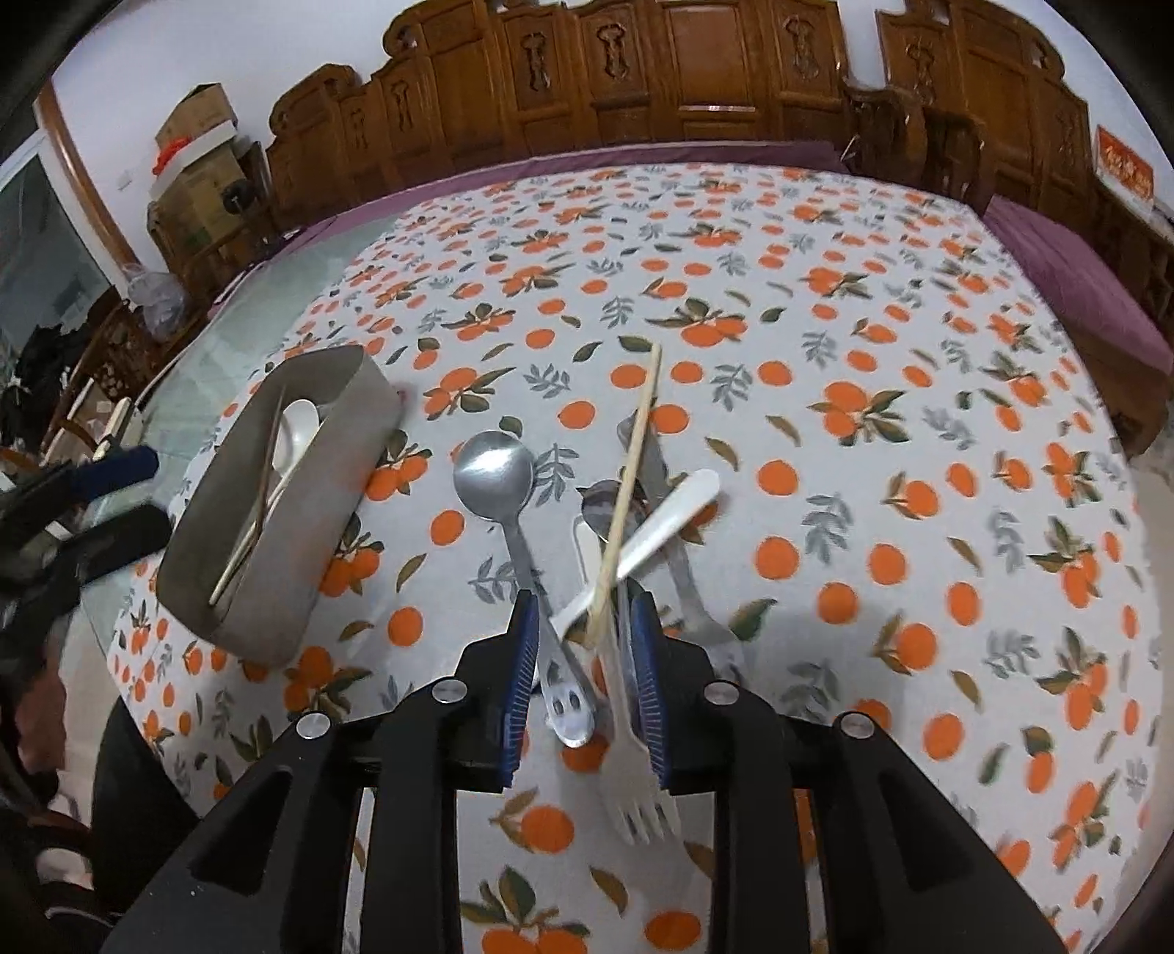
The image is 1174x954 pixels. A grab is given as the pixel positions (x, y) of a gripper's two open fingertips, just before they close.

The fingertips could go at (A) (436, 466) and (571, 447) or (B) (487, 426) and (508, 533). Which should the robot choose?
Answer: A

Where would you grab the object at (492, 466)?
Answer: [[445, 511], [547, 444]]

